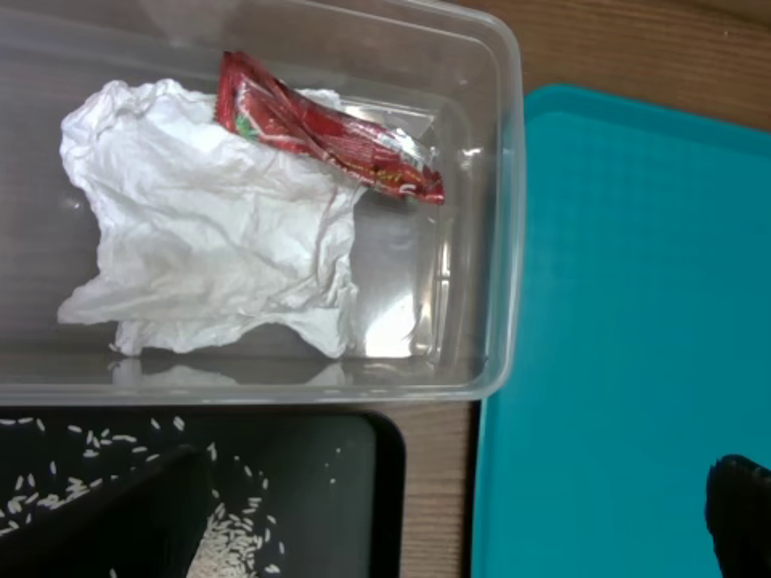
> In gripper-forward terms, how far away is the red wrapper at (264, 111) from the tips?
8.9 inches
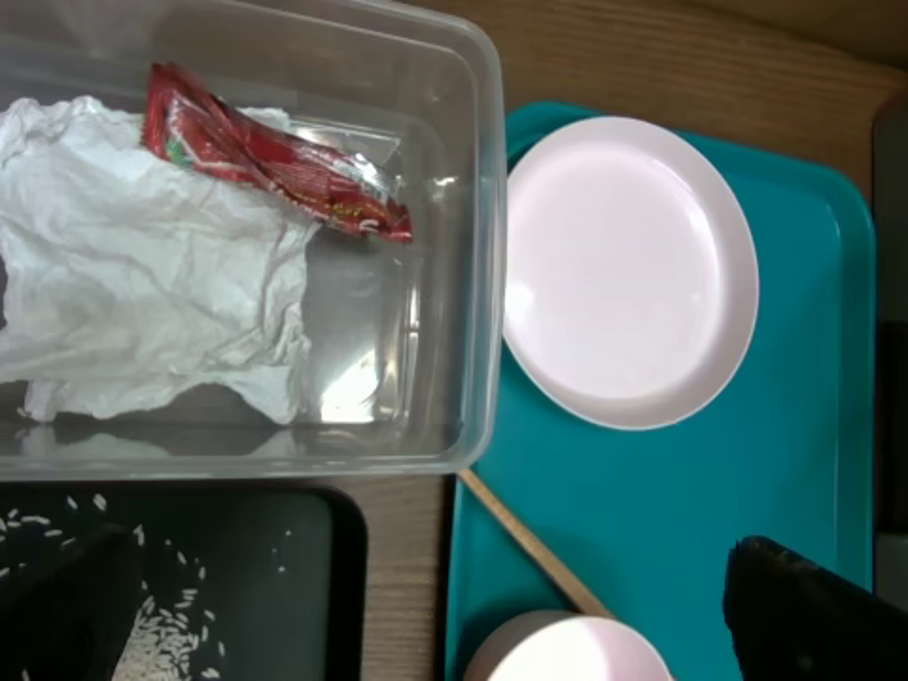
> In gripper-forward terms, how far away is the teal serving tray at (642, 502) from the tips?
8.8 inches
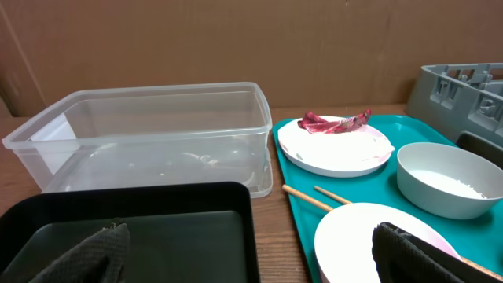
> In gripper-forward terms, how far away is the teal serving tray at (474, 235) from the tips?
5.5 inches
